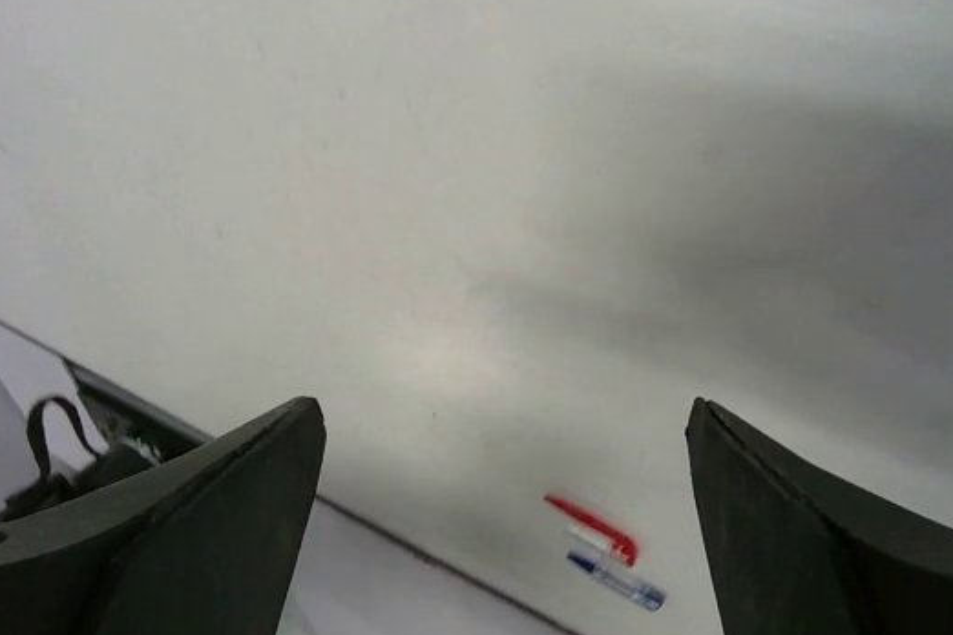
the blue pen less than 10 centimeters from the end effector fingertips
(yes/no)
No.
